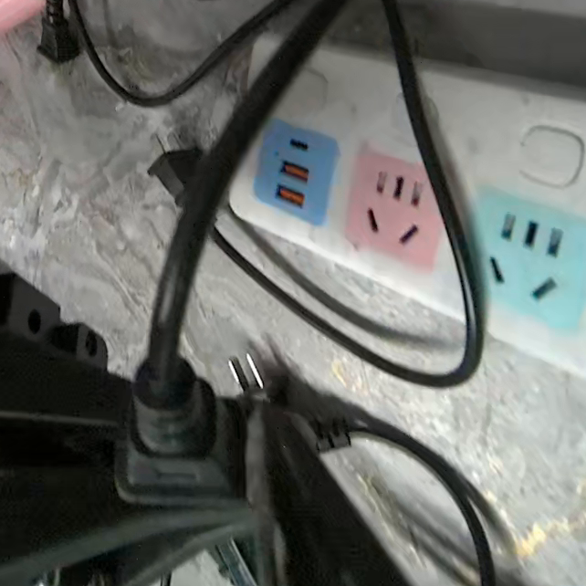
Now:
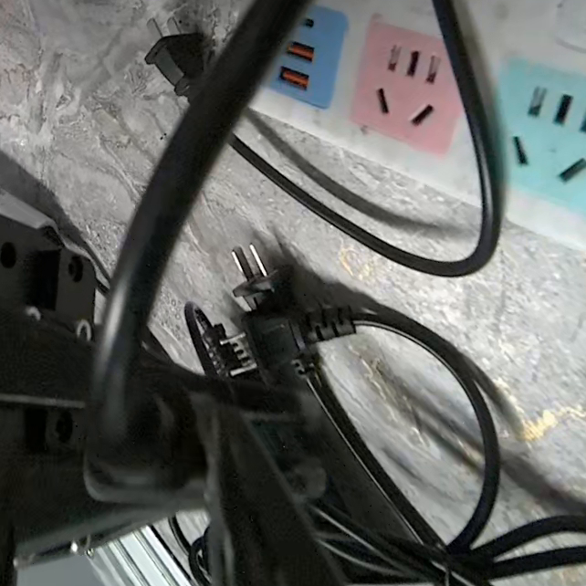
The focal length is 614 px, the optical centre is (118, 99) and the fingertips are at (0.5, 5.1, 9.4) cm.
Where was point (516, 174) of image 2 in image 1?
[494, 291]
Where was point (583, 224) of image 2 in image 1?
[555, 339]
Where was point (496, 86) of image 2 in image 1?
[472, 210]
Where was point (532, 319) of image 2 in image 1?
[516, 431]
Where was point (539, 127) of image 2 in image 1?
[512, 249]
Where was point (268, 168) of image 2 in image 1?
[263, 279]
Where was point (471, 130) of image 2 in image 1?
[452, 249]
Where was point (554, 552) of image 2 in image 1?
out of view
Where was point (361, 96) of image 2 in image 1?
[352, 215]
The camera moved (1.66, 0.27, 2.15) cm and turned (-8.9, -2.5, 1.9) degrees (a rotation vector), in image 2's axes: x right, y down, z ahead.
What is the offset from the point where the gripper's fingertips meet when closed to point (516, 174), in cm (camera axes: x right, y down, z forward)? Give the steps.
In image 1: (494, 291)
Lens distortion: small
Corrected for the turn = (494, 291) rotated by (8.9, 2.5, -1.9) degrees = (523, 181)
Shift in x = 523 - 516 = 7 px, too small to triangulate
Estimated depth: about 17.8 cm
Right of the camera = (x - centre x) * depth / focal length = (516 - 118) * 17.8 / 614 = 11.5 cm
Down from the camera = (y - centre y) * depth / focal length = (174 - 99) * 17.8 / 614 = 2.2 cm
From the fingertips = (right, down, depth) - fingertips = (11.5, 2.2, 17.8) - (0.5, 5.1, 9.4) = (11.0, -2.9, 8.4) cm
If I closed now, would that point be between the fingertips? no
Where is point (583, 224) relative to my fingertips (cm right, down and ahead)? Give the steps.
In image 1: (555, 339)
Lens distortion: small
Corrected for the turn = (555, 339) rotated by (8.9, 2.5, -1.9) degrees = (581, 226)
Shift in x = 581 - 583 = -2 px, too small to triangulate
Estimated depth: about 16.7 cm
Right of the camera: about 12.7 cm
Down from the camera: about 3.2 cm
From the fingertips = (right, down, depth) - fingertips = (12.7, 3.2, 16.7) - (0.5, 5.1, 9.4) = (12.2, -1.9, 7.3) cm
If I closed now, would that point be between the fingertips? no
